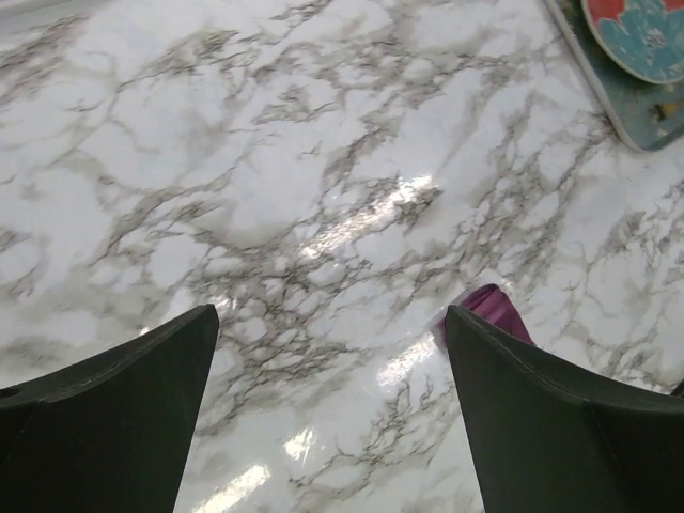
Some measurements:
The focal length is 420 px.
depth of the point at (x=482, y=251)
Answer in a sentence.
The point at (x=482, y=251) appears at a camera distance of 18.9 in.
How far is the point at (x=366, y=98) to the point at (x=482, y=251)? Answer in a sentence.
A straight line from the point at (x=366, y=98) to the point at (x=482, y=251) would be 8.6 in long.
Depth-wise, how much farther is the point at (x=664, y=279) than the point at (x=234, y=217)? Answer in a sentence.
The camera's distance to the point at (x=664, y=279) is greater than its distance to the point at (x=234, y=217) by 5.8 in.
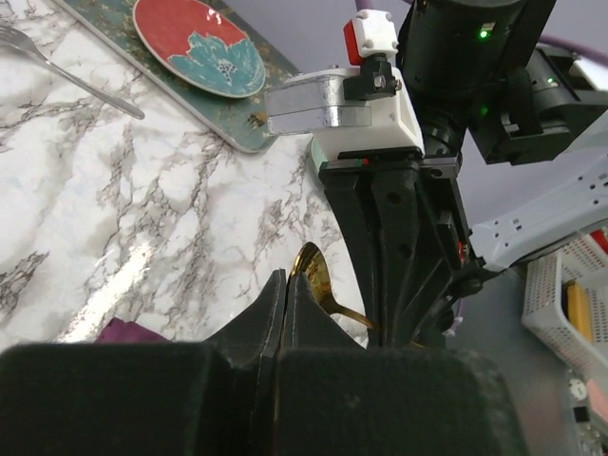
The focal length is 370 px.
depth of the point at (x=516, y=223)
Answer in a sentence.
The point at (x=516, y=223) appears at a camera distance of 19.5 in.
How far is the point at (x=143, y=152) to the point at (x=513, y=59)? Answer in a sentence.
A straight line from the point at (x=143, y=152) to the point at (x=513, y=59) would be 15.9 in long.
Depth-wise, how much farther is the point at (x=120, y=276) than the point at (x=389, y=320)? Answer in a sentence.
The camera's distance to the point at (x=120, y=276) is greater than its distance to the point at (x=389, y=320) by 6.0 in.
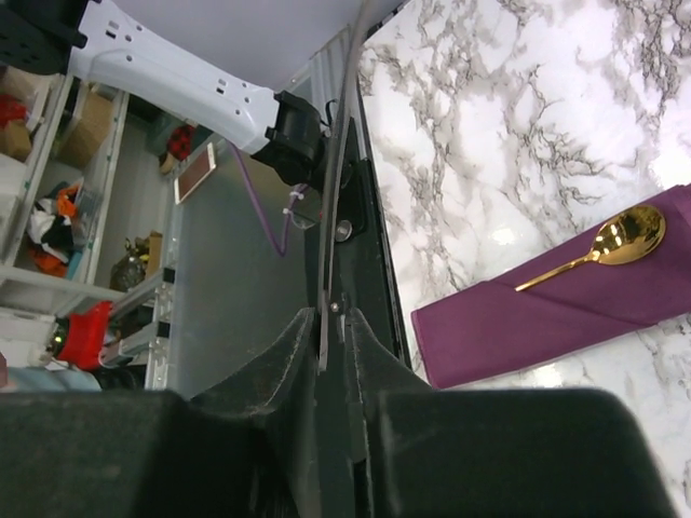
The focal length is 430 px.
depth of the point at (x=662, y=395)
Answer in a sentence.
The point at (x=662, y=395) appears at a camera distance of 11.7 in.
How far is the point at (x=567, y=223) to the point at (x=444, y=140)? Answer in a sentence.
A straight line from the point at (x=567, y=223) to the point at (x=444, y=140) would be 7.2 in long.
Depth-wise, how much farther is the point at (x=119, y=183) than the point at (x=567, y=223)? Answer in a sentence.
The camera's distance to the point at (x=119, y=183) is greater than its distance to the point at (x=567, y=223) by 87.5 in.
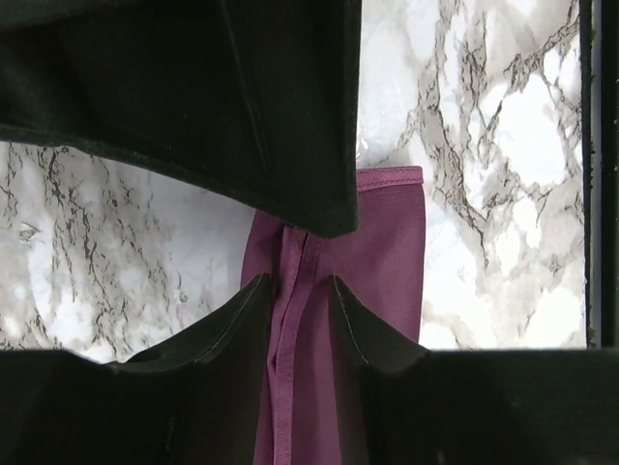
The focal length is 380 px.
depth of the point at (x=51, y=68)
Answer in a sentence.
The point at (x=51, y=68) appears at a camera distance of 2.7 in.
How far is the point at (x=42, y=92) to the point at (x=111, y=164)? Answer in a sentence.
A straight line from the point at (x=42, y=92) to the point at (x=111, y=164) would be 4.1 in long.
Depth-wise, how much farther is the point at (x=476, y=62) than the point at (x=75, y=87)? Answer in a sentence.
The camera's distance to the point at (x=476, y=62) is greater than its distance to the point at (x=75, y=87) by 4.6 in.
